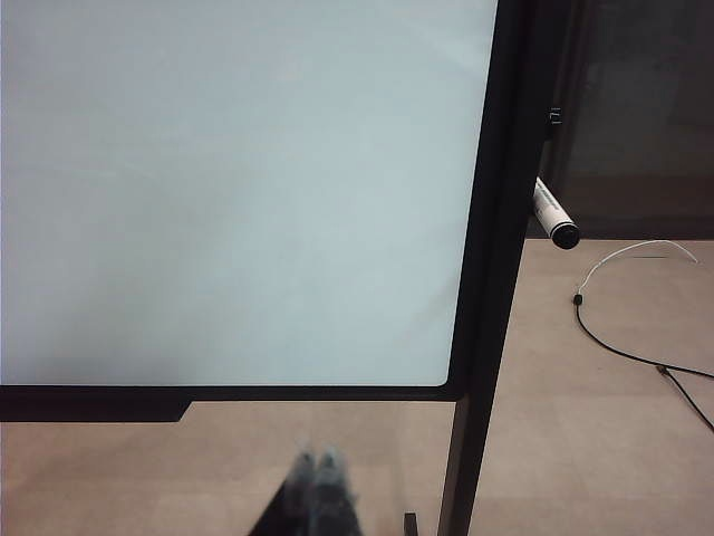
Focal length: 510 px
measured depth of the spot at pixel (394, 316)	397 mm
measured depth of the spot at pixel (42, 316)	399 mm
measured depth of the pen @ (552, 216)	330 mm
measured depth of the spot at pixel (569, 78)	1752 mm
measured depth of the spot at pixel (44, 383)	430 mm
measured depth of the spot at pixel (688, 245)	2036 mm
